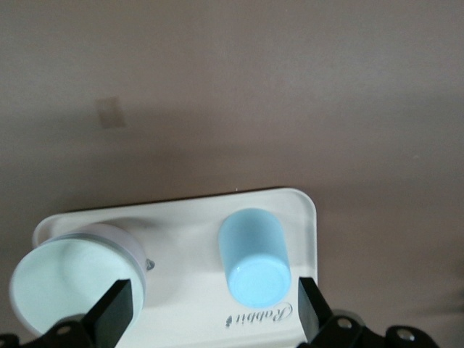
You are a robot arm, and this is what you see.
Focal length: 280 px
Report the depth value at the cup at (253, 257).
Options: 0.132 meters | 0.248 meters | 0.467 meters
0.248 meters
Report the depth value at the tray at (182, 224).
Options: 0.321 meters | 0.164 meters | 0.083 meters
0.321 meters
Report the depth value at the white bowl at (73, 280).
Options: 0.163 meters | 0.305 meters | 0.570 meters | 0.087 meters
0.305 meters
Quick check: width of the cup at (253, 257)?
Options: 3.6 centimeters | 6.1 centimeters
6.1 centimeters
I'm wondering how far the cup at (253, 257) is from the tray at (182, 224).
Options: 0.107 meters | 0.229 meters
0.107 meters
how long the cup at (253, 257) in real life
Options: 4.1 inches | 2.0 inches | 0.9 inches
4.1 inches
